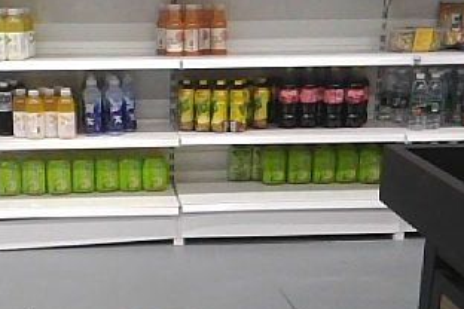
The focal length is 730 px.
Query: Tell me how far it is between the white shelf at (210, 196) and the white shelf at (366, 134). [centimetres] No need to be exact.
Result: 65 cm
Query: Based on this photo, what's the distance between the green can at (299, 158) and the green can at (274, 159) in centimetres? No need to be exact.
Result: 10 cm
